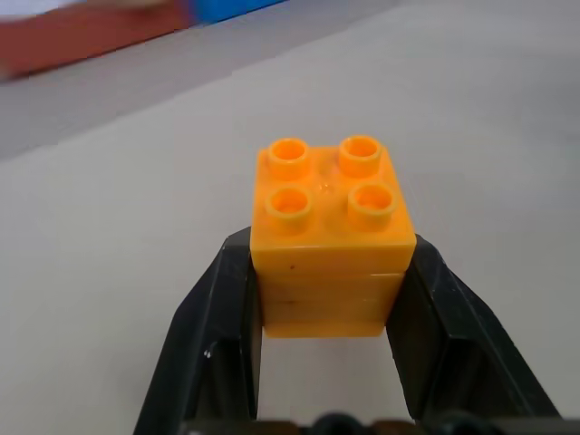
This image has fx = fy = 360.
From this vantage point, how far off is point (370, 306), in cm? 8.0 centimetres
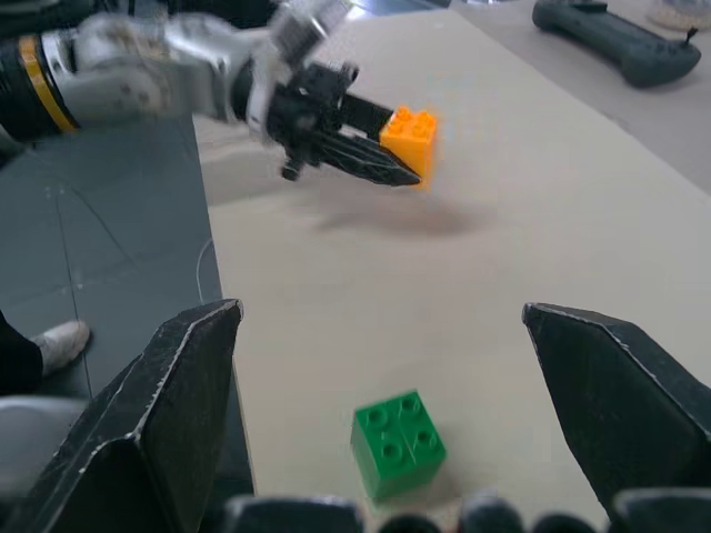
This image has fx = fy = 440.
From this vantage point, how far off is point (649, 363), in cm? 6.7 centimetres
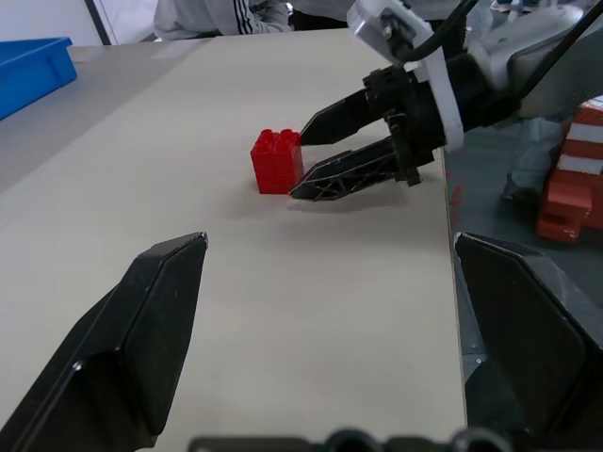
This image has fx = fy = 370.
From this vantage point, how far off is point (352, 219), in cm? 25.4 centimetres
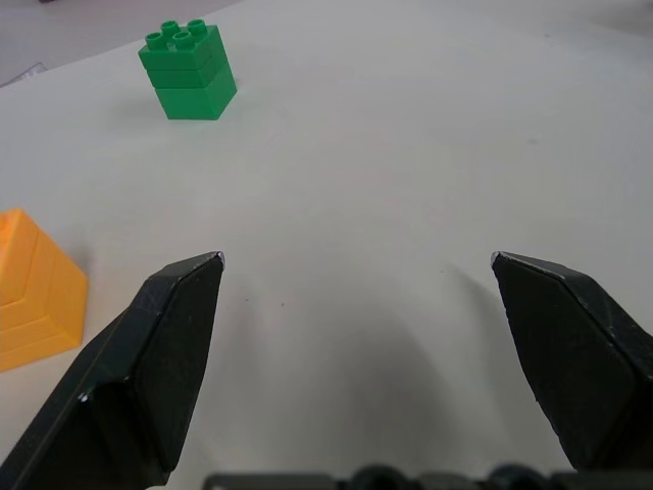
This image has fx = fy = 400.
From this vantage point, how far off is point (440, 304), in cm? 12.8 centimetres
